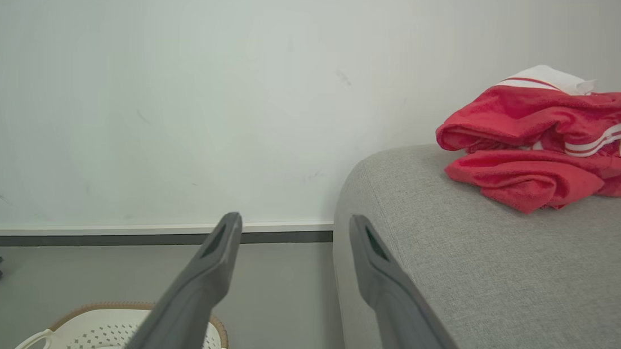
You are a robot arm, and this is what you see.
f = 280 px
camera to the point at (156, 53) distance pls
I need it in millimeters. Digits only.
536
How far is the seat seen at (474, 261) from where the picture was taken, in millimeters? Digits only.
246
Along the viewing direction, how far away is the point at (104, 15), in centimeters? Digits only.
50.1
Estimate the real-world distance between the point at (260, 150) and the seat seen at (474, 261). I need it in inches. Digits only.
19.4
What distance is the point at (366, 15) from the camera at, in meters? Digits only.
0.522
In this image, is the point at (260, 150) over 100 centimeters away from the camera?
no
